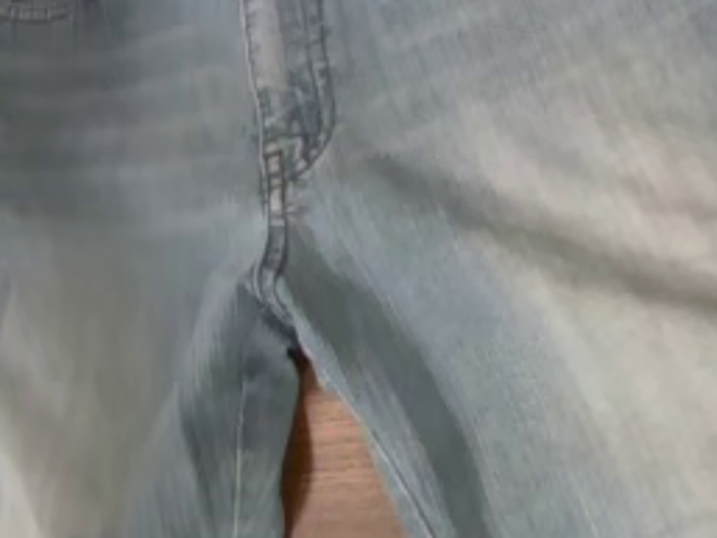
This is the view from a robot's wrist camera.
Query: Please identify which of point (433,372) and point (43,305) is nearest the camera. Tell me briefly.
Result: Point (433,372) sits closer.
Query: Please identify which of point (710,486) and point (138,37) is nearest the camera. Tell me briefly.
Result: Point (710,486) sits closer.
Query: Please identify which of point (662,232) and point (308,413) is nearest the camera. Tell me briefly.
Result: Point (662,232) sits closer.
